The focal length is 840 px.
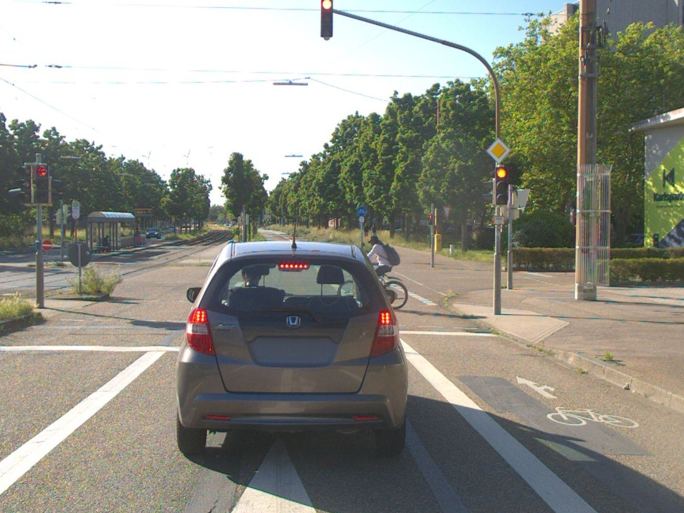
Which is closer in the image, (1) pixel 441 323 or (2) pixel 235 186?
(1) pixel 441 323

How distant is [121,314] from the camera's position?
17.6 m

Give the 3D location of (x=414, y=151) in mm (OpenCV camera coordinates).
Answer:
(5811, -7979, 67610)

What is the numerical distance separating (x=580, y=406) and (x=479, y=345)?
192 inches

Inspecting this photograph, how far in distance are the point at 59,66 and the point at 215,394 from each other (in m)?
17.5

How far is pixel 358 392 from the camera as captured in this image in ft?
19.0

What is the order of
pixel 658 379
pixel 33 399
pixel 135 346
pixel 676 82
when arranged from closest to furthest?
pixel 33 399 → pixel 658 379 → pixel 135 346 → pixel 676 82

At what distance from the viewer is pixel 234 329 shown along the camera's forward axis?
5.72 m

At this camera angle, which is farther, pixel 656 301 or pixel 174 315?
pixel 656 301

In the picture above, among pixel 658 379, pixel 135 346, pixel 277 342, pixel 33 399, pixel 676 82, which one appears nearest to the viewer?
pixel 277 342

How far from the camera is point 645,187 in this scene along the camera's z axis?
176ft

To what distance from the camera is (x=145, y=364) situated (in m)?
10.6

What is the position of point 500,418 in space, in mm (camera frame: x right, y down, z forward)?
(1426, 1393, 7699)

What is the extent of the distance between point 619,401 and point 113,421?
506cm

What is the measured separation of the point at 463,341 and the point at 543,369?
3.09 meters

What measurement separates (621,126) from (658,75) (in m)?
3.88

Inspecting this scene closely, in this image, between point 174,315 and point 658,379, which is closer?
point 658,379

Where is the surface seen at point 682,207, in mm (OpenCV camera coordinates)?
(20096, -2763, 50398)

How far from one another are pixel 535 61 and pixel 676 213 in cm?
1307

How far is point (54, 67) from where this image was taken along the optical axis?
21.0m

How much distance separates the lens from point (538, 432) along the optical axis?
23.4 ft

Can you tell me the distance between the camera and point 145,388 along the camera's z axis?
8.78m

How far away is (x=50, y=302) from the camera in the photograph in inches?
802
